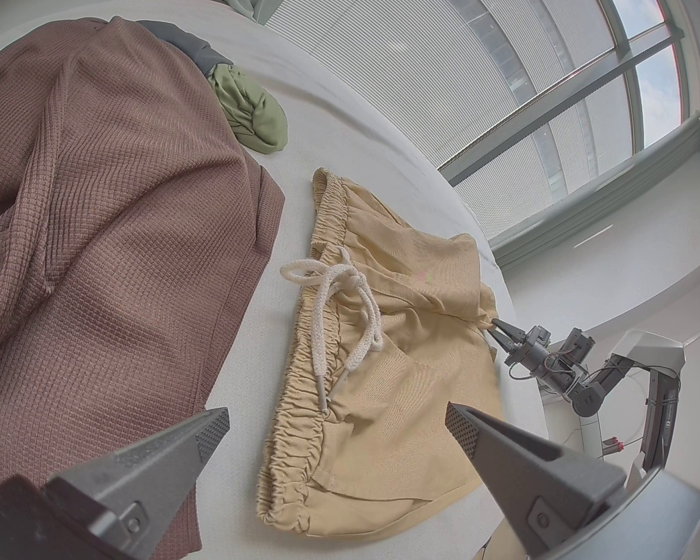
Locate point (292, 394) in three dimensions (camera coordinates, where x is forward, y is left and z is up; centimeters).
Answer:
(11.7, 3.2, -6.3)

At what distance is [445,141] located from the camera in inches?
48.60

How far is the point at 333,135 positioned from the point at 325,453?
45.0cm

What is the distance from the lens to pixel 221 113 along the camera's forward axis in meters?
0.16

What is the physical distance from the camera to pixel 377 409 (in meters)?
0.17

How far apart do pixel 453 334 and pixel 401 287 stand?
0.18m

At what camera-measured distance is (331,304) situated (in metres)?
0.17

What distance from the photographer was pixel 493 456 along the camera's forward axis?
0.06 metres

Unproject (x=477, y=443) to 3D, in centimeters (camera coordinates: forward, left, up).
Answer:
(6.6, -4.7, -5.8)

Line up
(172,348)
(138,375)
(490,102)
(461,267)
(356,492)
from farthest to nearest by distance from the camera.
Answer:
(490,102) → (461,267) → (356,492) → (172,348) → (138,375)

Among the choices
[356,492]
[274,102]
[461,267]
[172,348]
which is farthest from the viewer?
[461,267]

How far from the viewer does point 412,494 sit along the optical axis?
156mm

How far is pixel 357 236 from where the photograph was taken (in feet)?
0.73

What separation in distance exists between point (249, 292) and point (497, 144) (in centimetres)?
158.2

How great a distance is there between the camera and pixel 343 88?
67.7 cm

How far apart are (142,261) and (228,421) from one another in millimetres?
90

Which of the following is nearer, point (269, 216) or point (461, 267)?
point (269, 216)

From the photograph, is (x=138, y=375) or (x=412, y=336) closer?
(x=138, y=375)

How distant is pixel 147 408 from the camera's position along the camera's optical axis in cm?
6.9

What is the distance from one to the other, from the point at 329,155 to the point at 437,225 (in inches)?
13.49

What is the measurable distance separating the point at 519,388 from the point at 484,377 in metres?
0.35

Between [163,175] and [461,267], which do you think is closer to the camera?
[163,175]

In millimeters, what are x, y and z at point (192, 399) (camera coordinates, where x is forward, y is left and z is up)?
(91, 78, -59)
